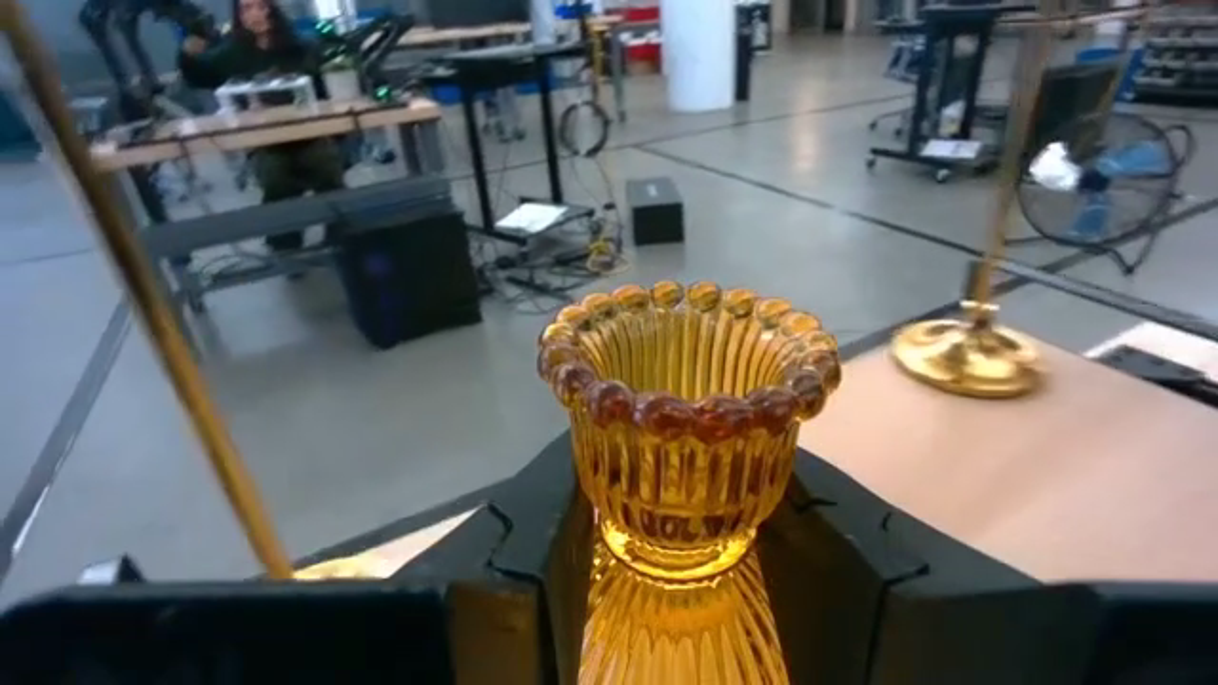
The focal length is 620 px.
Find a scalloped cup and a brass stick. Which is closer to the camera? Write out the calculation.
Scalloped cup: pixel (691, 371), depth ≈ 9.7 cm
Brass stick: pixel (117, 234), depth ≈ 12.2 cm
Comparison: 9.7 < 12.2
Answer: scalloped cup
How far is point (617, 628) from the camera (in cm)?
9.8
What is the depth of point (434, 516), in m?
1.62
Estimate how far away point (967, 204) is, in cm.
326.8
